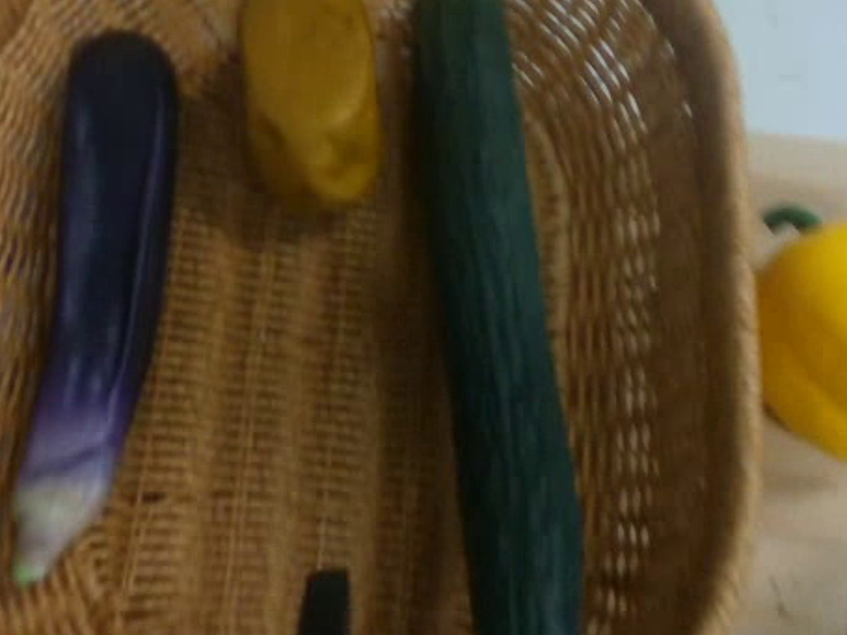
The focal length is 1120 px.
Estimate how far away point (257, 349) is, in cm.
40.2
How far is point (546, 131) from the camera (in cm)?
43.5
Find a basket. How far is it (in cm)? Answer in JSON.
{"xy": [276, 459], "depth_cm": 38.8}
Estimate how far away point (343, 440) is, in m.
0.391
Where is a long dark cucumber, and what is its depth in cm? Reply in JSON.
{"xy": [501, 364], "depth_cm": 34.8}
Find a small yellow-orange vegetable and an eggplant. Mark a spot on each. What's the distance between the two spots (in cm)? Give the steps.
Small yellow-orange vegetable: pixel (309, 86), depth ≈ 37.8 cm
Eggplant: pixel (101, 272), depth ≈ 37.2 cm
Difference in the image plane ≈ 9.3 cm
Depth difference = 37.8 - 37.2 = 0.6 cm
Distance = sqrt(difference in the image plane^2 + depth difference^2) = sqrt(9.3^2 + 0.6^2) = 9.3 cm
